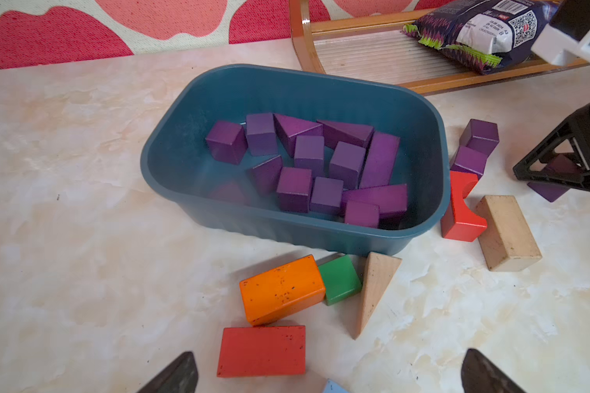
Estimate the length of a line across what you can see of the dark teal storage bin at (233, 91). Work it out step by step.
Real size ≈ 24.2 cm
Edges: (152, 133), (449, 182)
Size in the image = √((449 − 152)² + (182 − 133)²) = 301 px
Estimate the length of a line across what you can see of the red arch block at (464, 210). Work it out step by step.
Real size ≈ 6.3 cm
Edges: (461, 240), (470, 173)
Size in the image = √((470 − 461)² + (240 − 173)²) = 68 px
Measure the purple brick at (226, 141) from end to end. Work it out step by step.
Real size ≈ 4.1 cm
Edges: (206, 137), (247, 146)
Size in the image = √((247 − 206)² + (146 − 137)²) = 42 px
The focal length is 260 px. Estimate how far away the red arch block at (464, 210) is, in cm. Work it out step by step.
Distance = focal length × real size / size in the image = 260 × 6.3 / 68 = 24.1 cm
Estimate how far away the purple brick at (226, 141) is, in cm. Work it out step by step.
Distance = focal length × real size / size in the image = 260 × 4.1 / 42 = 25.4 cm
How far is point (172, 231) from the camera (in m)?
0.245
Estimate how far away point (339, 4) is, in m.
0.450
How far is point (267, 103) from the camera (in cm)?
28.8
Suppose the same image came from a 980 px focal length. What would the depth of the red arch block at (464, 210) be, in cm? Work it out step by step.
Distance = focal length × real size / size in the image = 980 × 6.3 / 68 = 90.8 cm
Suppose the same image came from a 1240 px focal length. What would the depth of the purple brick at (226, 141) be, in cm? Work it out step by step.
Distance = focal length × real size / size in the image = 1240 × 4.1 / 42 = 121.0 cm
